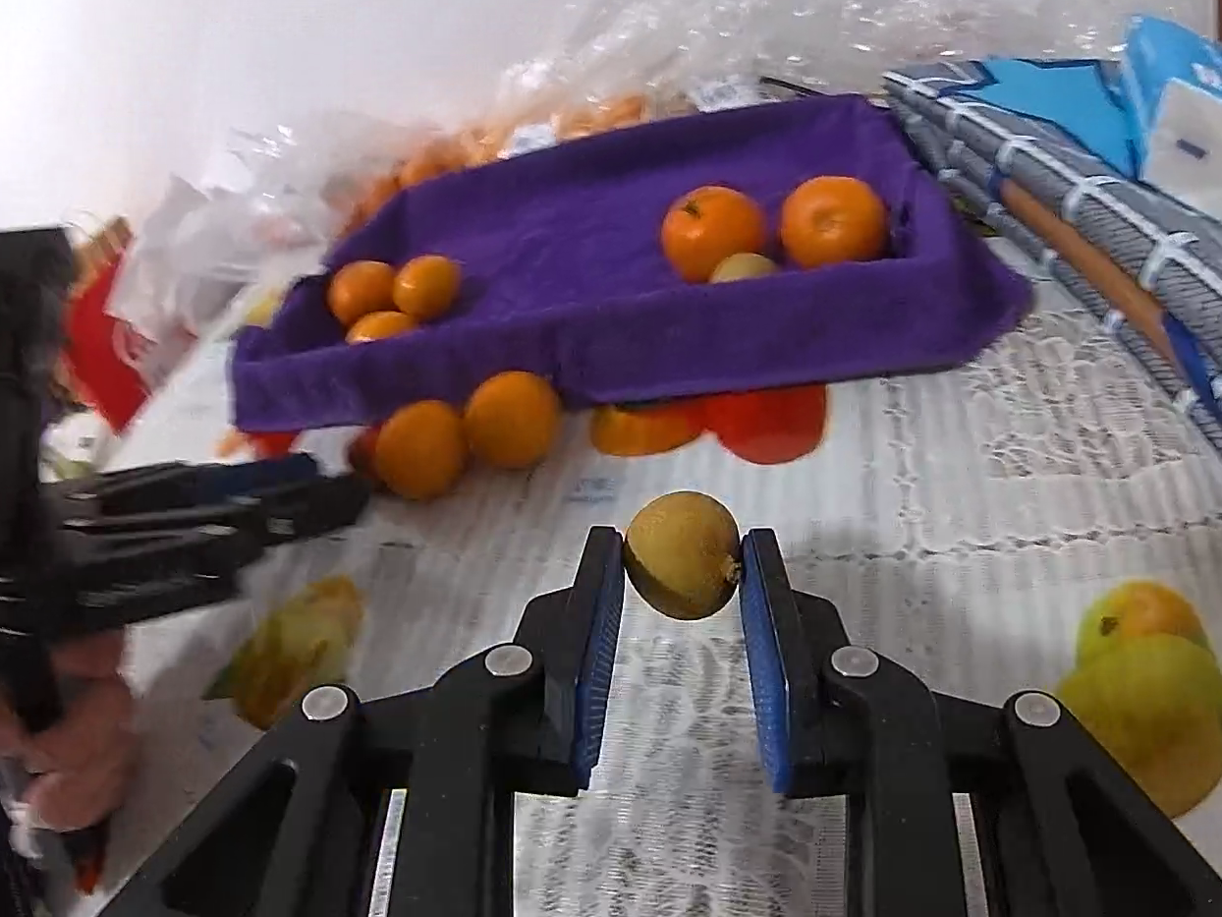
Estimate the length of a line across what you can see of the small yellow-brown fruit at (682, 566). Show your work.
True span ≈ 2.6 cm
Opposite edges: (682, 490), (682, 620)
Apparent span = 620 − 490 = 130 px
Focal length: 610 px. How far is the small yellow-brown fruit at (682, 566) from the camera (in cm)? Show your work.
Distance = focal length × true span ÷ apparent span = 610 × 2.6 ÷ 130 = 12.2 cm
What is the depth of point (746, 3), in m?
0.395
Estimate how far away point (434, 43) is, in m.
0.484
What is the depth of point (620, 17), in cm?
43.2
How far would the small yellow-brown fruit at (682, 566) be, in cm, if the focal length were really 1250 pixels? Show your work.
Distance = focal length × true span ÷ apparent span = 1250 × 2.6 ÷ 130 = 25.0 cm
